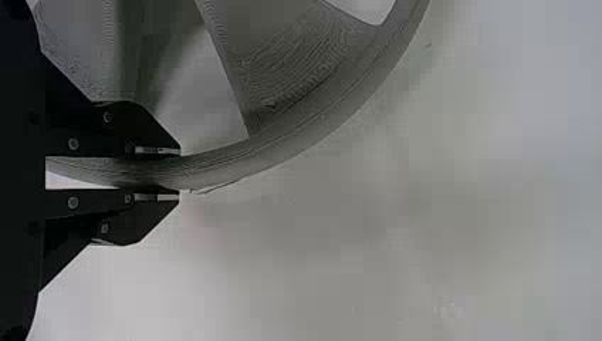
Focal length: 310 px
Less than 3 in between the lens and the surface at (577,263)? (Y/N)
N
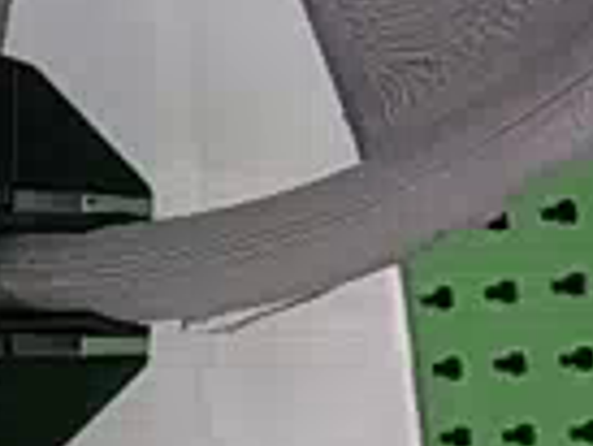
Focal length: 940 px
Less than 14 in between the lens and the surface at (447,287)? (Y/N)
N
